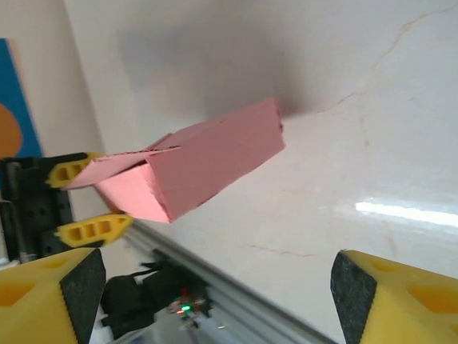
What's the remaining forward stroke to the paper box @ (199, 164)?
9.7 cm

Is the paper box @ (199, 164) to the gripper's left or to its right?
Left

